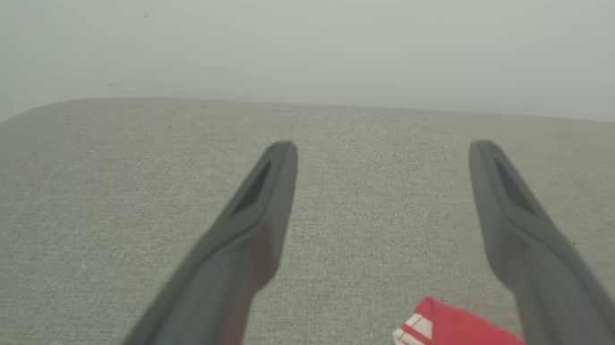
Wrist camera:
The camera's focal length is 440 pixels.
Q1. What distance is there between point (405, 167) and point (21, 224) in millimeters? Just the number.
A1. 292

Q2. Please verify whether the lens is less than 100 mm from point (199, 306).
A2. yes

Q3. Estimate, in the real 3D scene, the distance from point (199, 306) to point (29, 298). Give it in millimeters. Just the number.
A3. 279

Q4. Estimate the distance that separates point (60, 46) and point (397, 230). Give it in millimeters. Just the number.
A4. 606

